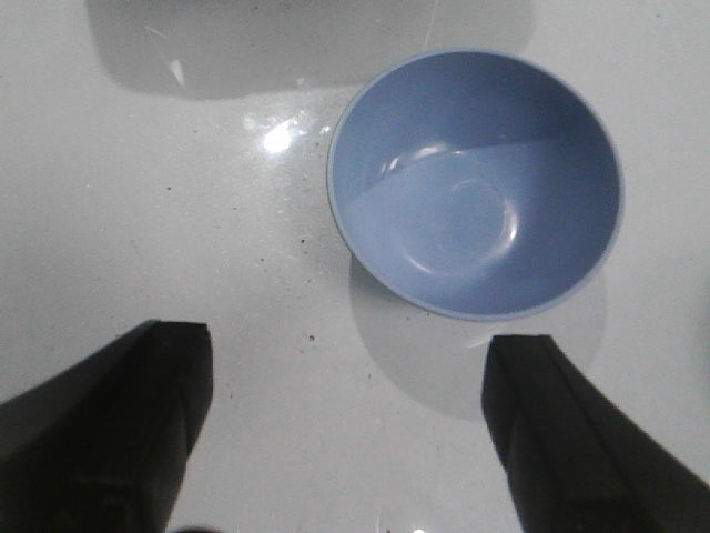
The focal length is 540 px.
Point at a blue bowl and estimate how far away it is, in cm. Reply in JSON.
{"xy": [474, 180], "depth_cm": 30.0}
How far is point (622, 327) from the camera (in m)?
0.281
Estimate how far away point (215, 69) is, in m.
0.328
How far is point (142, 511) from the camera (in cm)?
7.4
